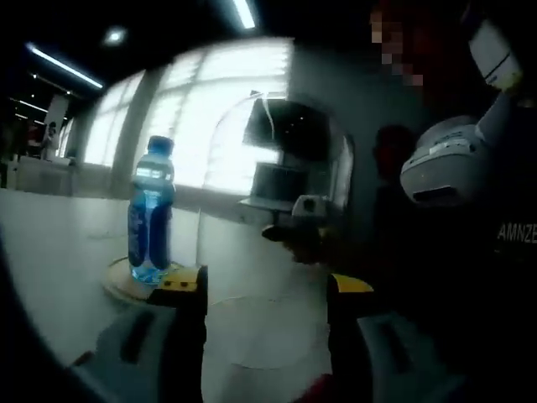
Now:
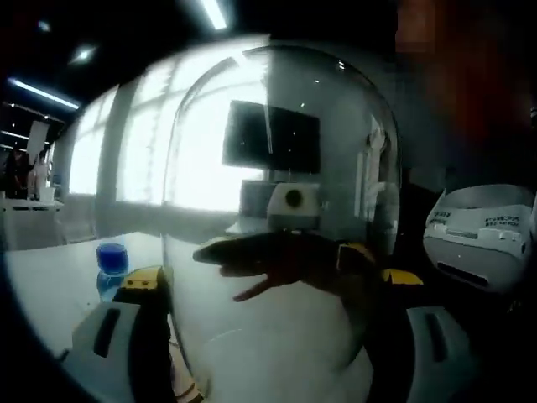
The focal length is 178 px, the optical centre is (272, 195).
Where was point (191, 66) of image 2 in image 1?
[218, 59]
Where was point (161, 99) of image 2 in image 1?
[187, 86]
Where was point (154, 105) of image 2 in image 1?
[179, 91]
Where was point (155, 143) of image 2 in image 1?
[177, 126]
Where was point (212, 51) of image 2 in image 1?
[239, 47]
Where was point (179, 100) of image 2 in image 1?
[204, 89]
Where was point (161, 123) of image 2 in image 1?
[185, 108]
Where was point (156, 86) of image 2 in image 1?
[183, 74]
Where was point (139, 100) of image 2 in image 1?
[165, 86]
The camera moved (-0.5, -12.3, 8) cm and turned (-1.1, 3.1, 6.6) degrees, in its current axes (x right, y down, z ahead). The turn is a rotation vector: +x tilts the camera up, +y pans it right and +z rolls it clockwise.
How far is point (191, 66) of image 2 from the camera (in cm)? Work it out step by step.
In image 1: (218, 59)
Lens distortion: too large to triangulate
Depth ≈ 147.1 cm
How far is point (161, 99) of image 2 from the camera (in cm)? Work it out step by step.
In image 1: (187, 86)
Lens distortion: too large to triangulate
Depth ≈ 148.7 cm
